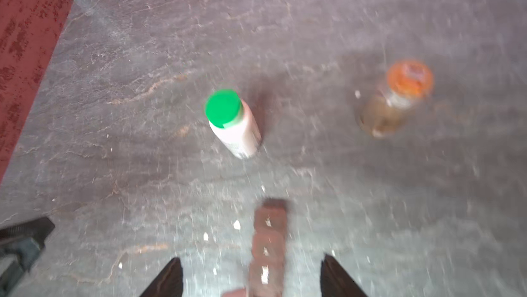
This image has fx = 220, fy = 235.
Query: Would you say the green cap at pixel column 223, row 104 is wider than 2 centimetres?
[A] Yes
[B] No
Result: A
